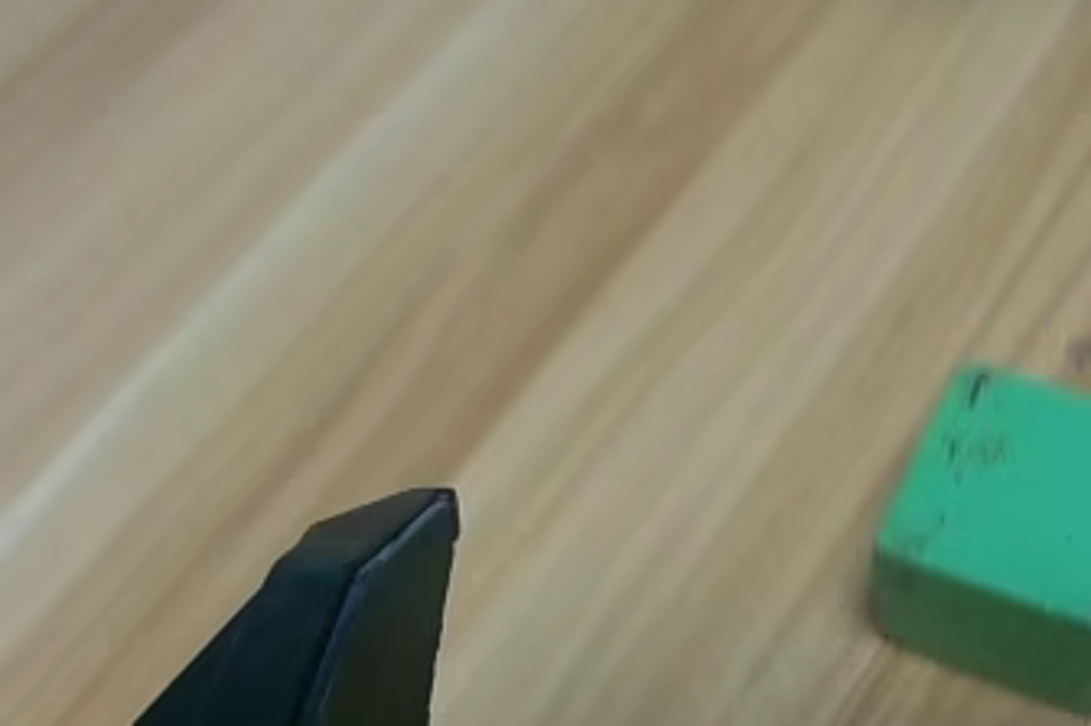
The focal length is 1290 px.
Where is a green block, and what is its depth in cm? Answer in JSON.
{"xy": [1017, 529], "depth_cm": 20.3}
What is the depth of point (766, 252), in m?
0.29
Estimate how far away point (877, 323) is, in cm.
27.4
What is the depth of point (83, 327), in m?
0.32
